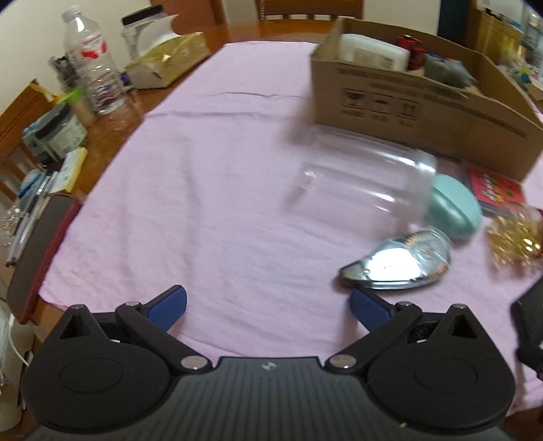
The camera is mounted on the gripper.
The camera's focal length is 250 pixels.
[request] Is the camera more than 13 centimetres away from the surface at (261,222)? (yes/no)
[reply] yes
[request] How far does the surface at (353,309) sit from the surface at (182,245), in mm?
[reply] 128
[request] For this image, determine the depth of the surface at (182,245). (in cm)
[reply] 18.3
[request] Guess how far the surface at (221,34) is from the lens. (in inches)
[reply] 19.2
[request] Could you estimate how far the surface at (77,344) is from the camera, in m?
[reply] 0.053
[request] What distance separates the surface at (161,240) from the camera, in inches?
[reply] 7.4
